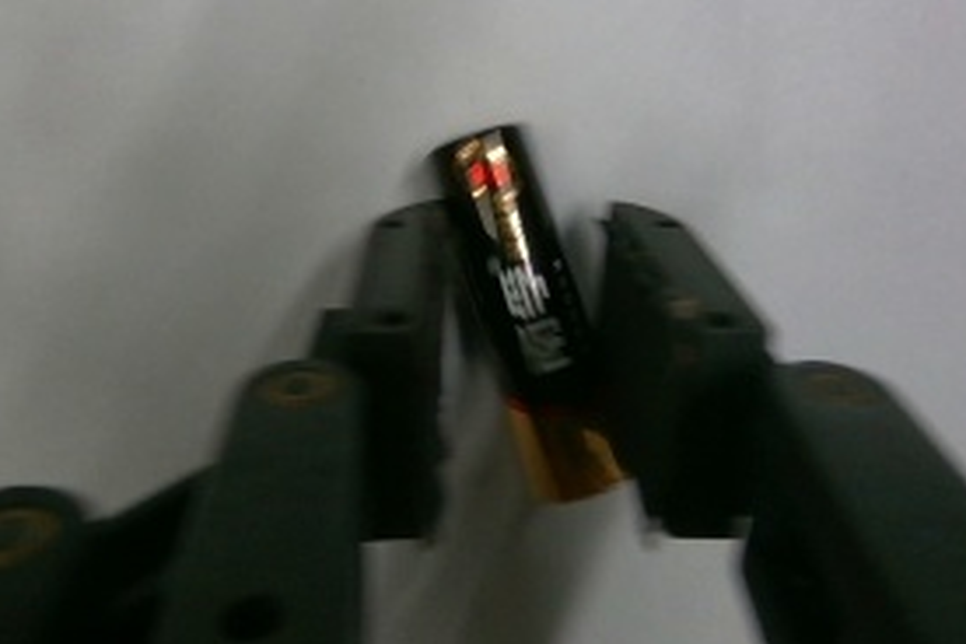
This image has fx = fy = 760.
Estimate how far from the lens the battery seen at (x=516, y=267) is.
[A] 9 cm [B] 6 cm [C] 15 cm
[A]
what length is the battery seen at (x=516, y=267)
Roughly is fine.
5 cm
